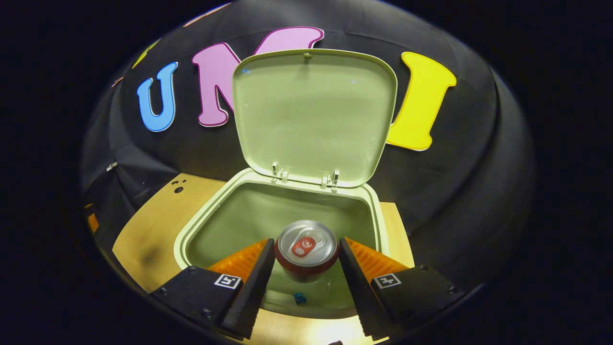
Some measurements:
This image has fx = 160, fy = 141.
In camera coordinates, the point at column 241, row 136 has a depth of 201 millimeters.
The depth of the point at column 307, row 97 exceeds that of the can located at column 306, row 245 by 45 millimeters.
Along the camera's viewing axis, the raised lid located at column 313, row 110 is 161 millimeters out.
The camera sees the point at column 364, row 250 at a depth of 109 millimeters.
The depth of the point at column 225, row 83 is 271 millimeters.
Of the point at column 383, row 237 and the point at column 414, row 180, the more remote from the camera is the point at column 414, row 180.
